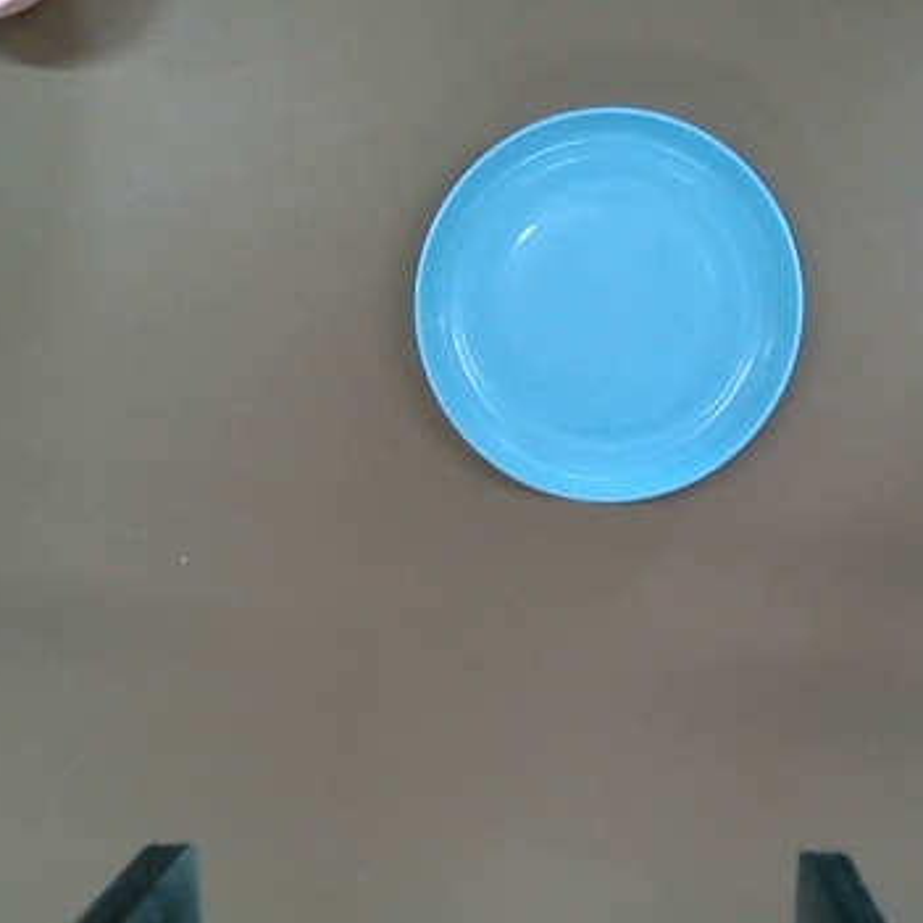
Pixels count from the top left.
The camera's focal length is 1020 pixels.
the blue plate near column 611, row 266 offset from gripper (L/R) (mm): right by 34
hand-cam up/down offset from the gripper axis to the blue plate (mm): up by 142
